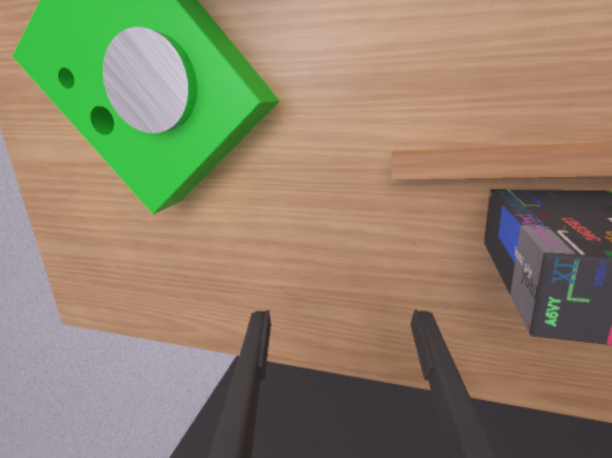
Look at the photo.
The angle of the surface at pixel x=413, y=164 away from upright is 90°.
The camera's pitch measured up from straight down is 27°.
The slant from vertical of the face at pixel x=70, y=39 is 90°.
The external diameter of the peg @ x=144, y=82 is 1.9 inches.
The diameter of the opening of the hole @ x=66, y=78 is 0.4 inches.
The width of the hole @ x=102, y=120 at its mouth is 0.6 inches.
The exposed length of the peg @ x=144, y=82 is 0.3 inches.
